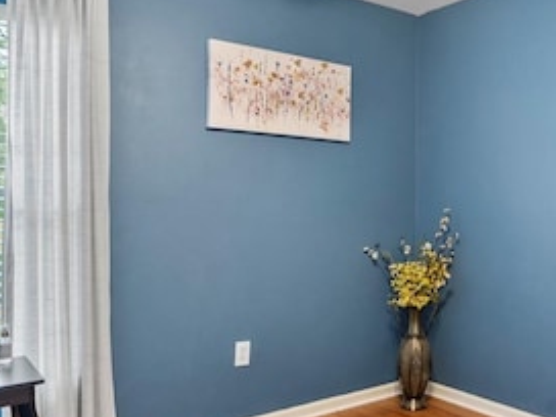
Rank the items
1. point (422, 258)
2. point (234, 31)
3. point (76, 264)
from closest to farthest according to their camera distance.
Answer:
point (76, 264)
point (234, 31)
point (422, 258)

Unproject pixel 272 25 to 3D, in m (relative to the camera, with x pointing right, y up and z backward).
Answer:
(-0.01, 1.00, -3.32)

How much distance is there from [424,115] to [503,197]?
837 millimetres

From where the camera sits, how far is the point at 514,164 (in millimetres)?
3222

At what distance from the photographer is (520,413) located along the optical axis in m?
3.16

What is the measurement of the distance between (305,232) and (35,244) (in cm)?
138

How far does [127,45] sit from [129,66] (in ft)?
0.31

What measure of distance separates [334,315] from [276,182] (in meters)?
0.86

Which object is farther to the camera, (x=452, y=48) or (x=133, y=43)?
(x=452, y=48)

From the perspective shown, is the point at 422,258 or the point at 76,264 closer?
the point at 76,264

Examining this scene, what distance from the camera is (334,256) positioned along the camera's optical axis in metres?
3.56

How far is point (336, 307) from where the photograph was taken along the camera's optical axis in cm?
357

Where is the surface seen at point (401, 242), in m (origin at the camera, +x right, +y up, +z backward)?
(0.80, -0.22, -3.82)

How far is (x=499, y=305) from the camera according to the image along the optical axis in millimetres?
3294

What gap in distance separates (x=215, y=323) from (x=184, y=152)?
34.6 inches

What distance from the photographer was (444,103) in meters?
3.67

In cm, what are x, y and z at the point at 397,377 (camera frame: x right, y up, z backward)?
(77, -107, -379)

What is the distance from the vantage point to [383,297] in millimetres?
3749

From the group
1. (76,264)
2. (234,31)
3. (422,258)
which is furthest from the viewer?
(422,258)

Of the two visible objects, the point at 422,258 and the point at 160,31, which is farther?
the point at 422,258

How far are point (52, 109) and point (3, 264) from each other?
2.14 feet

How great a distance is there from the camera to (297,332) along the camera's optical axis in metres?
3.43

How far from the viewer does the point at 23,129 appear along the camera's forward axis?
2.63 meters
